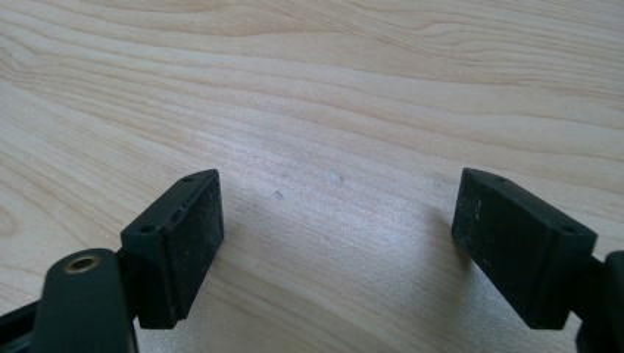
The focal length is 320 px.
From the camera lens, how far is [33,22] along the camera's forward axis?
0.505 ft

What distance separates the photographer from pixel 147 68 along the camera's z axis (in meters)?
0.14

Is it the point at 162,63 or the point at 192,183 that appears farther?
the point at 162,63

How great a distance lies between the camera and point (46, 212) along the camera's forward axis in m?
0.11

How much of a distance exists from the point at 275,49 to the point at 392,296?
11.2cm

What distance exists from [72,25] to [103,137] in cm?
7.4

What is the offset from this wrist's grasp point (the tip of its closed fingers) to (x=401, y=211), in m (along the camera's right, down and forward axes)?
(0.021, 0.005, -0.006)

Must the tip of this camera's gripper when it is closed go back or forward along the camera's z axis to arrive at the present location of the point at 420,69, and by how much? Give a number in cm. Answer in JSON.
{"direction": "forward", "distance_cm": 2.4}

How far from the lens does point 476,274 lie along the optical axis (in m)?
0.10

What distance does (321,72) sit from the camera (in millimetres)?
136

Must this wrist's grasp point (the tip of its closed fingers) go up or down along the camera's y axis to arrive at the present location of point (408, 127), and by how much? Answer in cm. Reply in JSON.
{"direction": "up", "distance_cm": 2.5}

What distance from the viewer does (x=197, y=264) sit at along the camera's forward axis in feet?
0.25

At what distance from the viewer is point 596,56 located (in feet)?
0.46

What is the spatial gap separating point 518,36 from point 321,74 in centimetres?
9.4

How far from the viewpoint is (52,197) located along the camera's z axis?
0.361 ft

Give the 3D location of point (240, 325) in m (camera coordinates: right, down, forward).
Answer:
(-0.020, 0.043, 0.091)

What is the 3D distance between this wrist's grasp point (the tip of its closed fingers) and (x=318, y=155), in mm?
16

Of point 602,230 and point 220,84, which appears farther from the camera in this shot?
point 220,84

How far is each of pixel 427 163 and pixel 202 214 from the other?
79mm

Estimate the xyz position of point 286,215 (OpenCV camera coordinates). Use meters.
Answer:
(-0.008, 0.013, 0.106)

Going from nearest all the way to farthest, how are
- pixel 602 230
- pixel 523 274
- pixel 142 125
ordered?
1. pixel 523 274
2. pixel 602 230
3. pixel 142 125

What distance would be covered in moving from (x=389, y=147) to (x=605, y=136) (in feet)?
0.27

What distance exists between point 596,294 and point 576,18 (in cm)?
15.4

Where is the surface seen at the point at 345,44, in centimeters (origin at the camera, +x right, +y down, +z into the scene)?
(1.5, -5.9, 14.4)

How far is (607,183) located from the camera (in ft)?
0.36

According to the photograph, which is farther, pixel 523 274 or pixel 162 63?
pixel 162 63

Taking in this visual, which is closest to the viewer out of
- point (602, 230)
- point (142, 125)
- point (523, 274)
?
point (523, 274)
